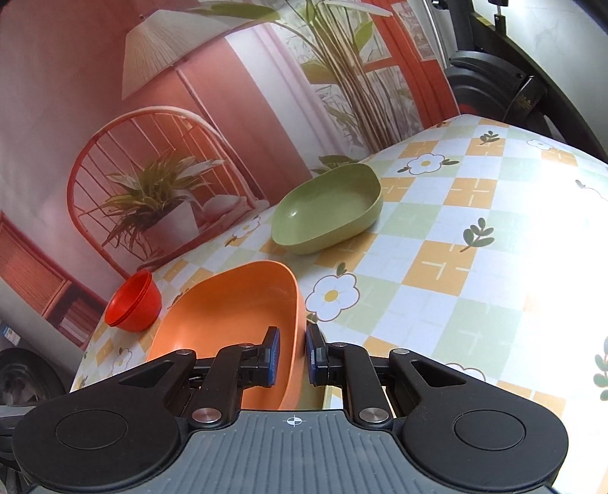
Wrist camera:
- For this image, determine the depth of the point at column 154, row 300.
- 42.4 cm
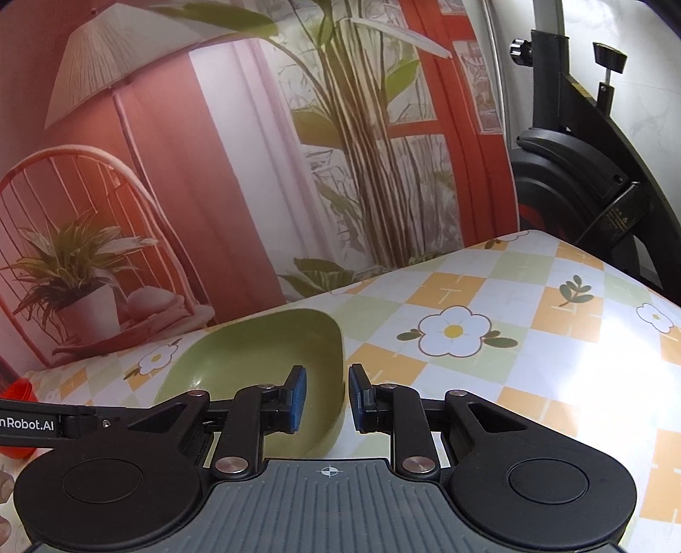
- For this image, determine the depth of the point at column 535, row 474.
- 4.6 cm
